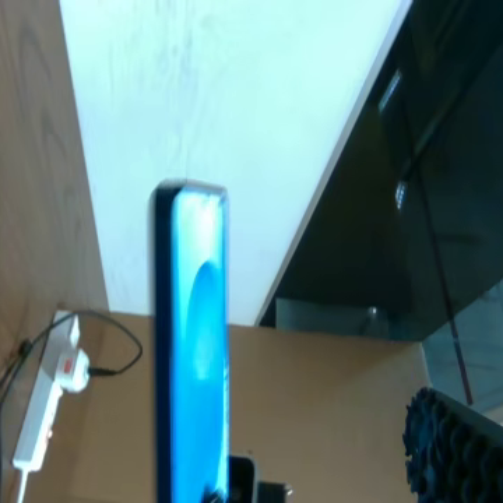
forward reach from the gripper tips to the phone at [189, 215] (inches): 2.4
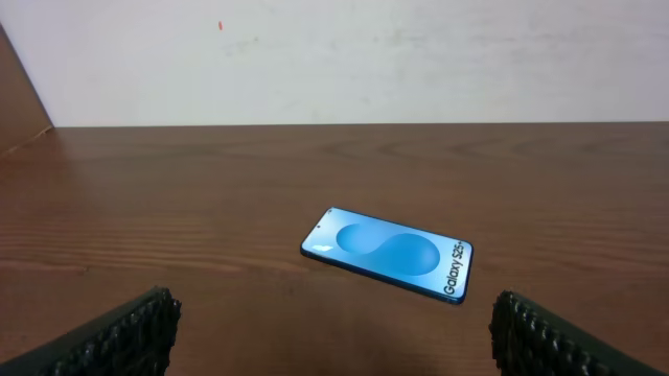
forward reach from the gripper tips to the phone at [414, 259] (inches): 7.3
